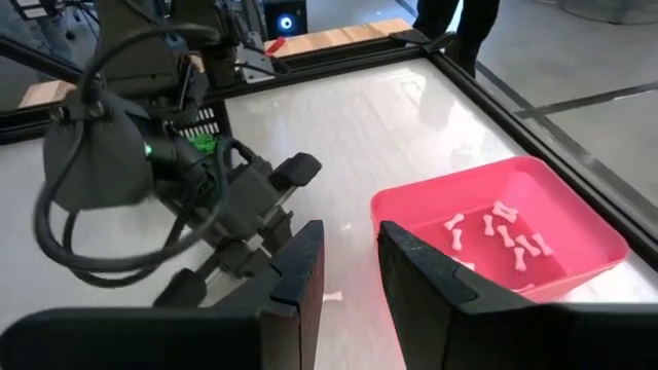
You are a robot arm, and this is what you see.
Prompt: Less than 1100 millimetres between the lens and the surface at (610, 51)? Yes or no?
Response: no

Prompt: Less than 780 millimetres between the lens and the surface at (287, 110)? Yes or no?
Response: yes

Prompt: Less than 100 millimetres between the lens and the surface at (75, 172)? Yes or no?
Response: no

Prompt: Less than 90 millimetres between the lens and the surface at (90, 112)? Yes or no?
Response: no

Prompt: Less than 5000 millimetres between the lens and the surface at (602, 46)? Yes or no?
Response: yes

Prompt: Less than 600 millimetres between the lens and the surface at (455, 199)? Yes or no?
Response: yes

